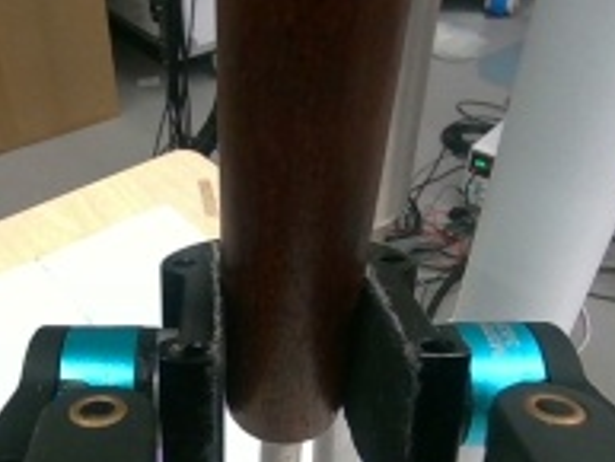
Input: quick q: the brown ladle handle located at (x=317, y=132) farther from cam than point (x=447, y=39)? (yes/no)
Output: No.
